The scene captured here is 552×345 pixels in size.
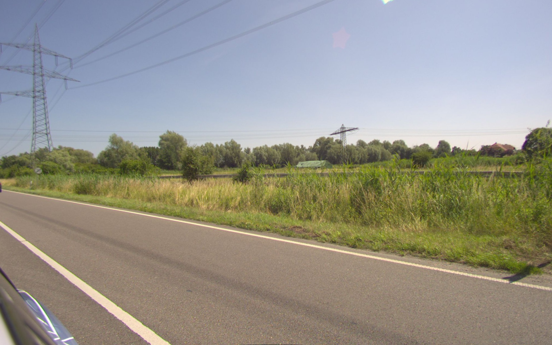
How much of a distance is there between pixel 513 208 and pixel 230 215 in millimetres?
7479

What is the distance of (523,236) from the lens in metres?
5.95

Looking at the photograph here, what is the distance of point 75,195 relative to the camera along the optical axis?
20729 mm

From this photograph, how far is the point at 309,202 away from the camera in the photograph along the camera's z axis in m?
9.59

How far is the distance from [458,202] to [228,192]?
8.41 m

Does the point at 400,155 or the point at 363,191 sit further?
the point at 363,191

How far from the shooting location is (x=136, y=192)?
1701 centimetres

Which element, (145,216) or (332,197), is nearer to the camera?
(332,197)

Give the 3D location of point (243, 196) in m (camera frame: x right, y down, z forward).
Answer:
(-1.18, 1.01, 11.87)

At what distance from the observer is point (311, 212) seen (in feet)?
29.1

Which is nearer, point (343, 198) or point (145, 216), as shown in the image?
point (343, 198)

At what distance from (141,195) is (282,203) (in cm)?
1010

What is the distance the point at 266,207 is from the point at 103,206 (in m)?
8.88

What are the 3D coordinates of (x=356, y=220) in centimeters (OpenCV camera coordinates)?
(239, 135, 806)

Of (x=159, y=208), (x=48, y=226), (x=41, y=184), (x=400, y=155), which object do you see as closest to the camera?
(x=400, y=155)

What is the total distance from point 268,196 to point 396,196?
5.02m

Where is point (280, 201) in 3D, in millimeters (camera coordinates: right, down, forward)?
(305, 1075, 10509)

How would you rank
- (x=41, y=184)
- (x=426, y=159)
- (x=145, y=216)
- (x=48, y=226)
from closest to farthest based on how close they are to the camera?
(x=48, y=226) → (x=145, y=216) → (x=41, y=184) → (x=426, y=159)

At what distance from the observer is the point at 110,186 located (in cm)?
2039

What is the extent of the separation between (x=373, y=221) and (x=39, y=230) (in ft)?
29.9

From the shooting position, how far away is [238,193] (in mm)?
12465

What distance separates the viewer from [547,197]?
22.6ft

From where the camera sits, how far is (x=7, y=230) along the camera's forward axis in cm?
802
